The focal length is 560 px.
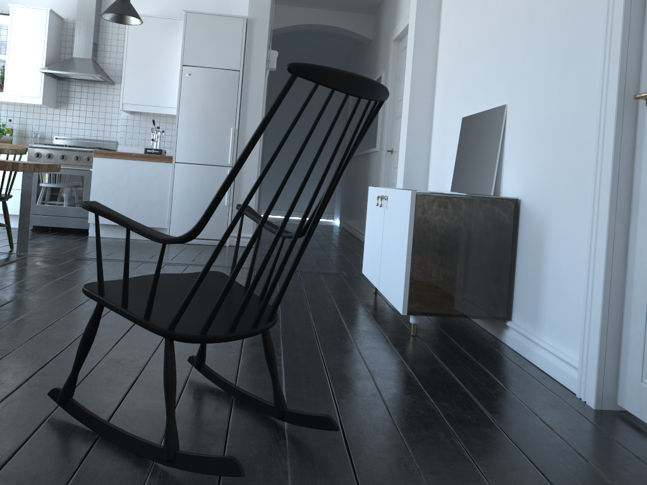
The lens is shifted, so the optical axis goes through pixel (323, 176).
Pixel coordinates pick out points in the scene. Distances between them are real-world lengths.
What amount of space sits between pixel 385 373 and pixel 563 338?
2.48 feet

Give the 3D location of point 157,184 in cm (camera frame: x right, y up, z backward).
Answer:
(-168, -9, -564)

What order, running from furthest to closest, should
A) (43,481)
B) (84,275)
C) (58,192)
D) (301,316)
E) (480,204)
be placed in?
(480,204) → (58,192) → (84,275) → (301,316) → (43,481)

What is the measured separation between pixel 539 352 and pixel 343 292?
1581mm

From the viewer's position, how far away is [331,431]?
1665 mm

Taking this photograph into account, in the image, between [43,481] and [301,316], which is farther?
[301,316]

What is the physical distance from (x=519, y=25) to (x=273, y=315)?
7.10 ft

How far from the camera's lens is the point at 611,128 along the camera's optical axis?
80.0 inches

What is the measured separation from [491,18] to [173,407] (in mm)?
2851

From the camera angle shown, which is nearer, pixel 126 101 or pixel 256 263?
pixel 256 263

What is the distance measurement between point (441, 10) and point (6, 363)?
12.4ft

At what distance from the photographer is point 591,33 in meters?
2.27

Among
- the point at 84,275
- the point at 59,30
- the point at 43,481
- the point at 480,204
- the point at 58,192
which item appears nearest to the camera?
the point at 43,481

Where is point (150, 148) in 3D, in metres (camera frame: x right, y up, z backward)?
(-1.97, 0.32, -6.31)

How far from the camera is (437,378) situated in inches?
86.6

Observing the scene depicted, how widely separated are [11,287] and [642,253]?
10.5ft

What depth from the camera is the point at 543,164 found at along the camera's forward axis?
8.47 feet

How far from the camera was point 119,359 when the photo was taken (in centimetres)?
215

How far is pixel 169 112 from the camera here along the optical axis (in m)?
5.97

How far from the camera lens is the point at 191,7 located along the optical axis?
6359 millimetres

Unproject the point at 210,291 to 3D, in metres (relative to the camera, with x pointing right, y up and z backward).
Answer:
(-0.36, -0.37, -1.78)

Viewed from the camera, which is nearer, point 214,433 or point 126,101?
point 214,433

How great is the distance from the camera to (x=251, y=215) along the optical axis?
6.18 feet
